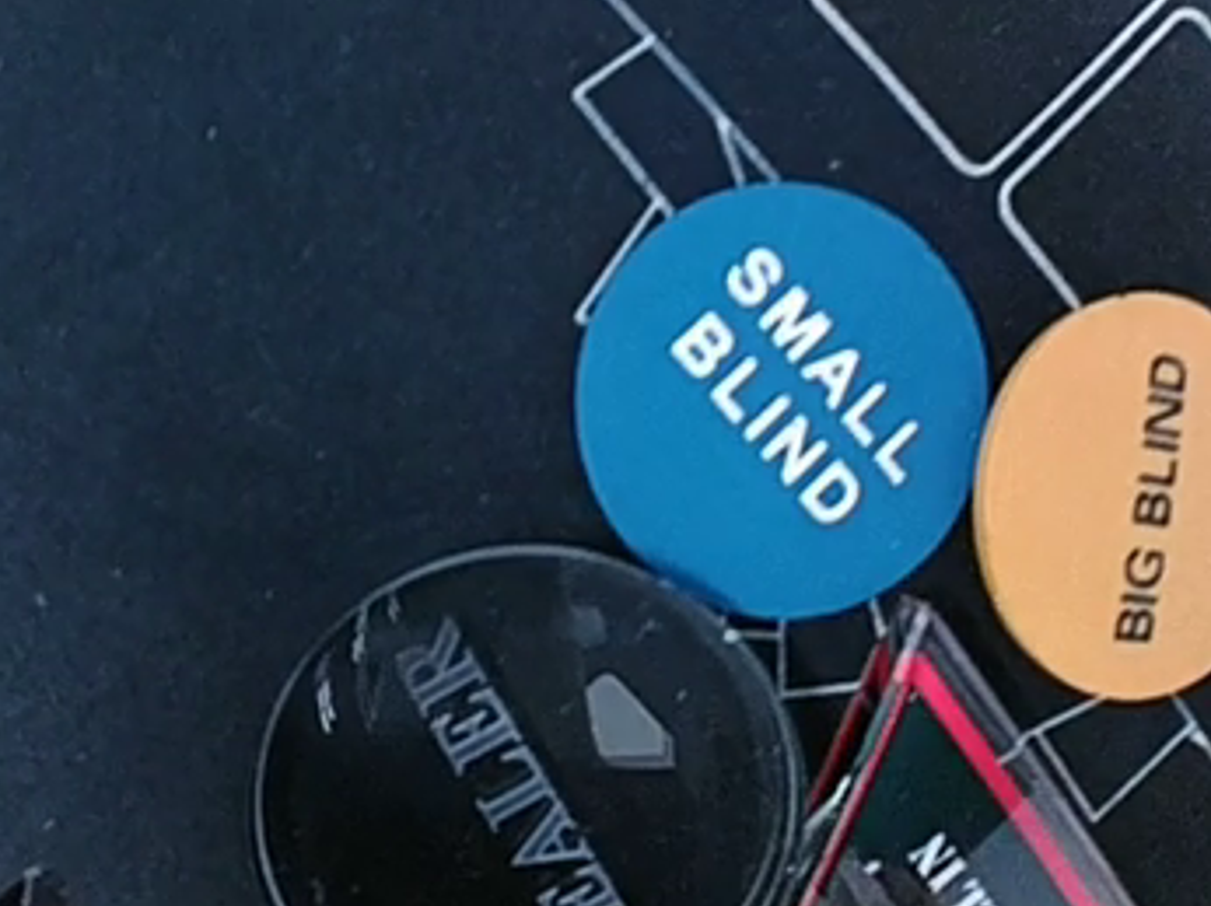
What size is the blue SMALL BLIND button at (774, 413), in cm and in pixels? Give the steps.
Real size ≈ 4.8 cm
Edge pixels: (736, 609), (820, 187)
Size in pixels = √((820 − 736)² + (609 − 187)²) = 430 px
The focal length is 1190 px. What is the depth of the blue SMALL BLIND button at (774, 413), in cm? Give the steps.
Depth = focal length × real size ÷ size in pixels = 1190 × 4.8 ÷ 430 = 13.3 cm
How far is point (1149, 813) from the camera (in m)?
0.122
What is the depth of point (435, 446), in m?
0.131
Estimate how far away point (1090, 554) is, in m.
0.122
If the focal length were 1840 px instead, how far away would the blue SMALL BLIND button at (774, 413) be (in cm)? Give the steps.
Depth = focal length × real size ÷ size in pixels = 1840 × 4.8 ÷ 430 = 20.5 cm
